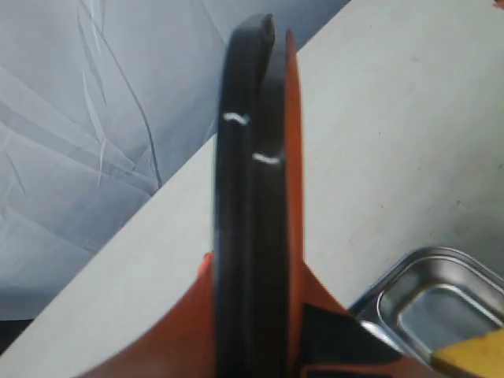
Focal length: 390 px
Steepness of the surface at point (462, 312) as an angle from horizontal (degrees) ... 2°
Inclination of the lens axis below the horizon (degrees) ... 50°
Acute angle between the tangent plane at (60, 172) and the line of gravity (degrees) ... 2°
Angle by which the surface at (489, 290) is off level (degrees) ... 85°
